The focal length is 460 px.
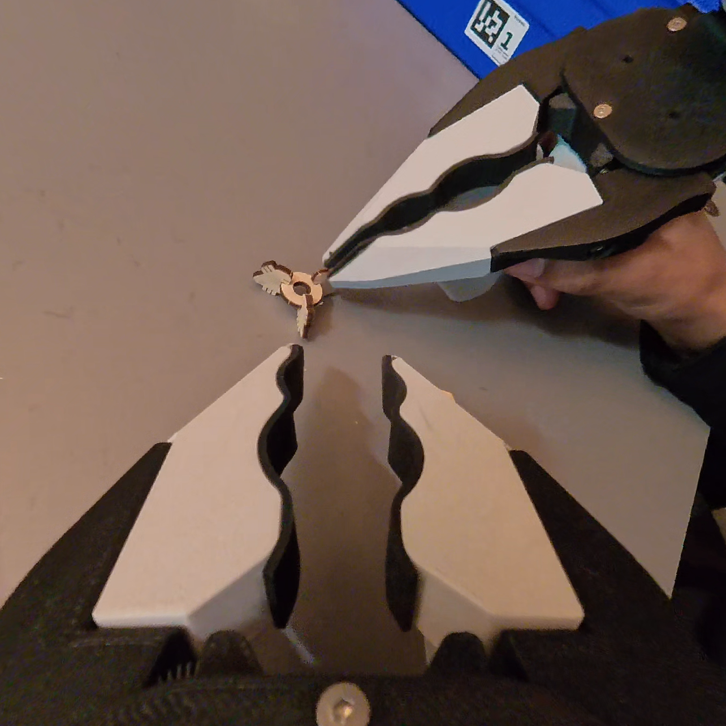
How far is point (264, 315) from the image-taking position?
7.49 inches

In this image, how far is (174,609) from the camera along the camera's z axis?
0.061 m

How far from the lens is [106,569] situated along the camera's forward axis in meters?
0.066

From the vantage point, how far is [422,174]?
0.186 metres

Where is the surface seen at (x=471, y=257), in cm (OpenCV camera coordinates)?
(4.0, -3.8, 17.2)

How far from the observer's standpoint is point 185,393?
0.527 ft

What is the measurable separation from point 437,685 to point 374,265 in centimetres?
15.3

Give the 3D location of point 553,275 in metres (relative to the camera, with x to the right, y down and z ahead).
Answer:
(0.083, -0.037, 0.206)

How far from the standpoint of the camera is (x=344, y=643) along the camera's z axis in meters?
0.140

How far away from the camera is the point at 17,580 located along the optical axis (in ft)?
0.380

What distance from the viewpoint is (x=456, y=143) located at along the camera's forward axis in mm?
186

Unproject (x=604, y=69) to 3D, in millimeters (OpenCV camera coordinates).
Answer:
(87, -105, 178)

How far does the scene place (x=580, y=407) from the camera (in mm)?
242

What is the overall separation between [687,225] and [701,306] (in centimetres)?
4.7

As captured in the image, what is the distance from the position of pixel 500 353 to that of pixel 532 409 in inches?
1.29

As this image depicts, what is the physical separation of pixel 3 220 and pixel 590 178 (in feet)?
0.691
